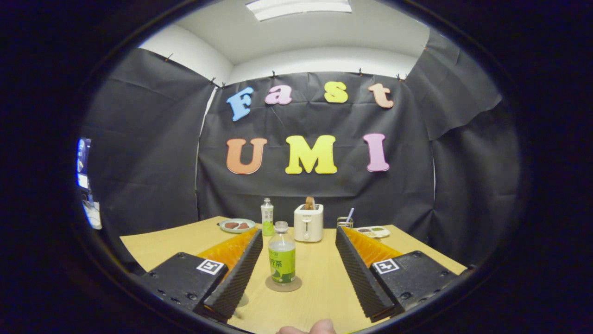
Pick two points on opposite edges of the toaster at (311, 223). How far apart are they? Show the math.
Physical size ≈ 12.5 cm
Edge pixels: (293, 223), (323, 223)
Size in the image = 323 − 293 = 30 px
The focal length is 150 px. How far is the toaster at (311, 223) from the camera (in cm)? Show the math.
Distance from the camera = focal length × physical size ÷ size in the image = 150 × 12.5 ÷ 30 = 62.5 cm
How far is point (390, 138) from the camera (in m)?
0.813
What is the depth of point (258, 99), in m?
1.074
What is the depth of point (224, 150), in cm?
105.0
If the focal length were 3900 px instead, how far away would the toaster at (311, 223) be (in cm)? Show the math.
Distance from the camera = focal length × physical size ÷ size in the image = 3900 × 12.5 ÷ 30 = 1625.0 cm
